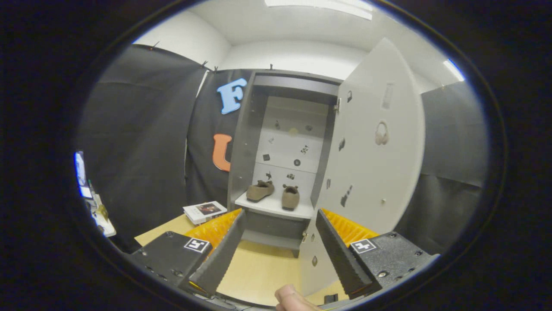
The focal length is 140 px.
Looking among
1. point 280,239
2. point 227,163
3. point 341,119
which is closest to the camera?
point 341,119

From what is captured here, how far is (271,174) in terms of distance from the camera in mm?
757

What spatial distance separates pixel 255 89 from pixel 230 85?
2.132ft

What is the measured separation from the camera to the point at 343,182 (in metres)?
0.321

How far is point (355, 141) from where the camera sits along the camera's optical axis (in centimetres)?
29.9

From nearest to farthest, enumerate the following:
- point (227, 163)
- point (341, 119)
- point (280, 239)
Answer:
1. point (341, 119)
2. point (280, 239)
3. point (227, 163)

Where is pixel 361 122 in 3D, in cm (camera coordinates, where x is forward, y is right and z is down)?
(27.9, 19.2, -9.5)

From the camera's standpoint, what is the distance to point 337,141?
1.402 feet

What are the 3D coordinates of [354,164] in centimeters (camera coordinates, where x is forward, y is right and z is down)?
(28.6, 17.1, 2.0)

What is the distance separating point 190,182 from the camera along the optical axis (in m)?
1.029

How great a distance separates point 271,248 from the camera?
61.4 cm

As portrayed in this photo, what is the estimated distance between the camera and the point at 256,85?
20.14 inches

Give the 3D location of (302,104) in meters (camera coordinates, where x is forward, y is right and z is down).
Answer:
(0.722, 0.123, -0.339)

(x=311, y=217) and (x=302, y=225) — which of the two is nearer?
(x=311, y=217)

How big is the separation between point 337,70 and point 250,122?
112.7 centimetres

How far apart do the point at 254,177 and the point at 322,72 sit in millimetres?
1195

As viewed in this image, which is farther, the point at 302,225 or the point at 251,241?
the point at 302,225

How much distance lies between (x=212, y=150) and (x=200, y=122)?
297 millimetres

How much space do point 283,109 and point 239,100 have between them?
0.461 meters

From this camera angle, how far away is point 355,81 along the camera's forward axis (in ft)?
0.988

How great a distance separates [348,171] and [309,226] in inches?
13.71

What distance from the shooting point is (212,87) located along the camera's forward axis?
995 mm

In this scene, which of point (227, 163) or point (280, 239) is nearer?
point (280, 239)
